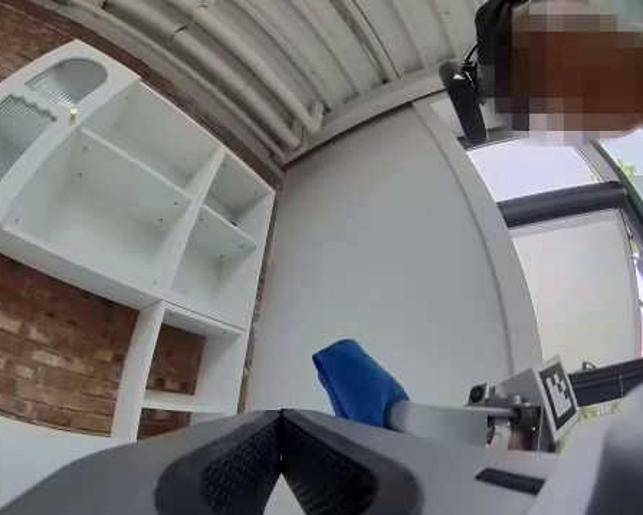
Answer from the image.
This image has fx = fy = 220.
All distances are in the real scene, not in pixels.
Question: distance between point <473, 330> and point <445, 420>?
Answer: around 65.0 cm

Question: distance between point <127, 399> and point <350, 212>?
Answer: around 118.7 cm

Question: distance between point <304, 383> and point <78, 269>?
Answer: around 84.4 cm

